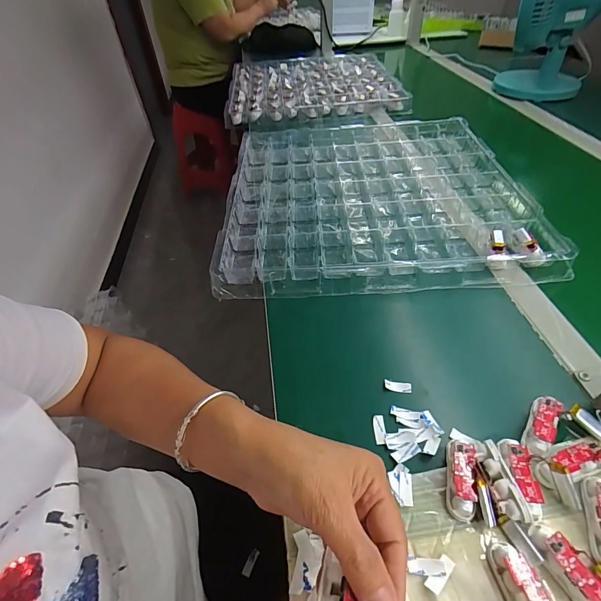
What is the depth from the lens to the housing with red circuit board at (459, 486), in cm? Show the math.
Edge pixels: (461, 440), (461, 522)
Real size across the view ≈ 6.7 cm
Size in the image = 522 - 440 = 82 px
Focal length ≈ 350 px
Depth = focal length * real size / size in the image = 350 * 6.7 / 82 = 28.6 cm
